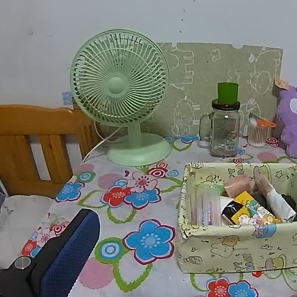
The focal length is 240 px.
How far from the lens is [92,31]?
2.145 feet

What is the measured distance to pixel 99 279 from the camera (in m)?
0.31

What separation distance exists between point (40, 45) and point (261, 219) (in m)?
0.78

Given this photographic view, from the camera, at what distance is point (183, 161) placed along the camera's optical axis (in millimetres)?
603

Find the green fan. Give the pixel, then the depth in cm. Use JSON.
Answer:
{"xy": [119, 86], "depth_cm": 47.5}

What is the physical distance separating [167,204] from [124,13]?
1.723 feet

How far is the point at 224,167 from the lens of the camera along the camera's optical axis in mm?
382

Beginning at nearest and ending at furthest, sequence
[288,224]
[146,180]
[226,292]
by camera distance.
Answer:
1. [288,224]
2. [226,292]
3. [146,180]

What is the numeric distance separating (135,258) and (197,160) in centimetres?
32.4

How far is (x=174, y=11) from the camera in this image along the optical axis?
0.60m

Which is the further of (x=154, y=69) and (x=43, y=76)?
(x=43, y=76)

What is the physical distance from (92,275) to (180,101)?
1.762 ft

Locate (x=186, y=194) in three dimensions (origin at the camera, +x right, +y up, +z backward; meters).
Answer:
(0.051, -0.062, -0.327)

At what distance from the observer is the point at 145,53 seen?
45.5 centimetres

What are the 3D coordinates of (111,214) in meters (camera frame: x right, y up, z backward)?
(-0.073, -0.121, -0.441)

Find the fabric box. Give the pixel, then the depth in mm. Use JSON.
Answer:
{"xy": [248, 245], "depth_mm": 261}

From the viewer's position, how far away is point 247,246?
0.26 metres

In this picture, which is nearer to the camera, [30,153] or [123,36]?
[123,36]

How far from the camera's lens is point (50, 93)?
754 mm
